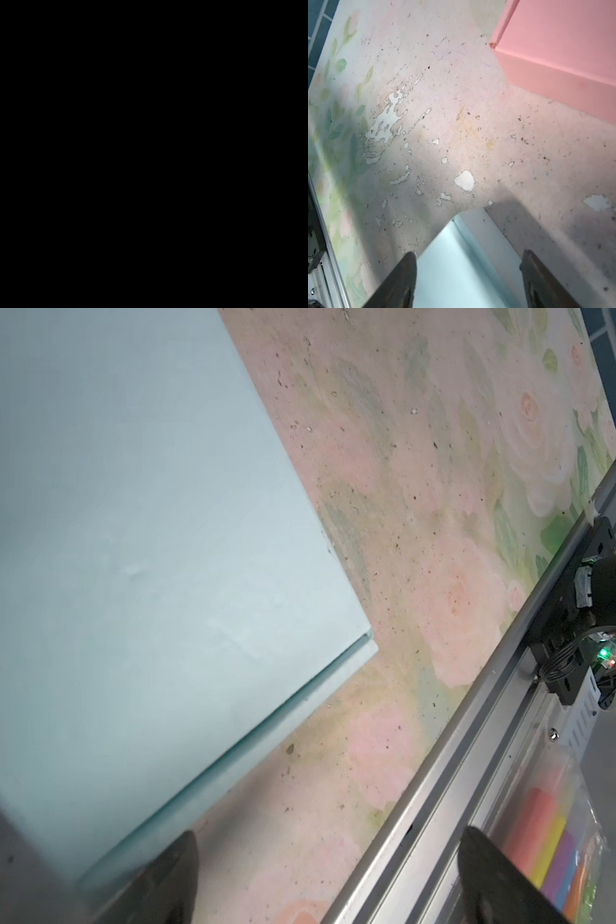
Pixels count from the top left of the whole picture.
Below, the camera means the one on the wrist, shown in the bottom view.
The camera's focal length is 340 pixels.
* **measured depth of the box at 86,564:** 0.085 m
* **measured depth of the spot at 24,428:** 0.083 m
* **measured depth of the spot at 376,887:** 0.158 m
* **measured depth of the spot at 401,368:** 0.221 m
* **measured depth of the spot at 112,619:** 0.086 m
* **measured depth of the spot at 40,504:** 0.082 m
